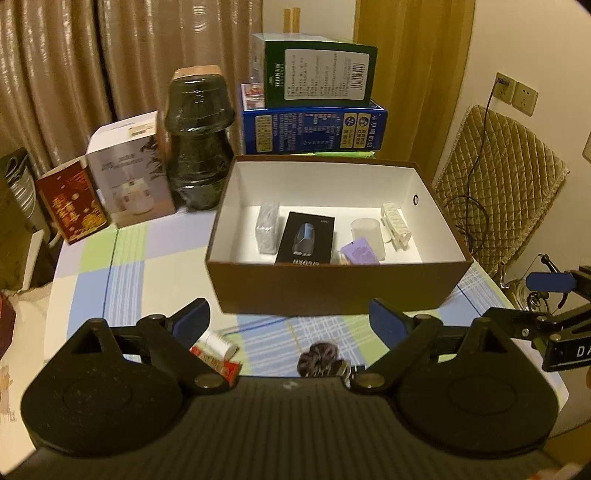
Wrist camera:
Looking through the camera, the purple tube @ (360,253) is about 41.9 cm away.
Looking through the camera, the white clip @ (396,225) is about 45.6 cm away.
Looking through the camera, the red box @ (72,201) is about 39.3 cm away.
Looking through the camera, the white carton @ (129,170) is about 41.9 cm away.
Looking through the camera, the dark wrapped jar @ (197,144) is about 43.4 cm away.
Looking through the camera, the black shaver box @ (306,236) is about 42.8 cm away.
